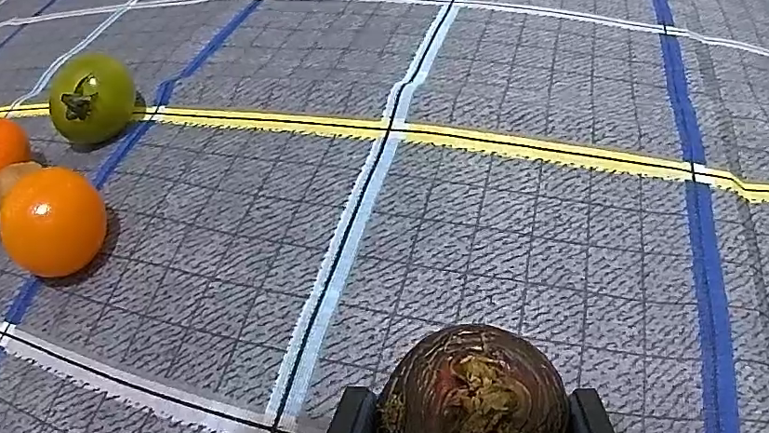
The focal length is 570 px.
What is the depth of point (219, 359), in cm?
13.6
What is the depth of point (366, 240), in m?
0.161
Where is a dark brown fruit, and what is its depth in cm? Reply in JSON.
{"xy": [470, 425], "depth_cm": 10.1}
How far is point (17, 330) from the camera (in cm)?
13.8
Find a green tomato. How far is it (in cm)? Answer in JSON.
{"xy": [93, 93], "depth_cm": 17.4}
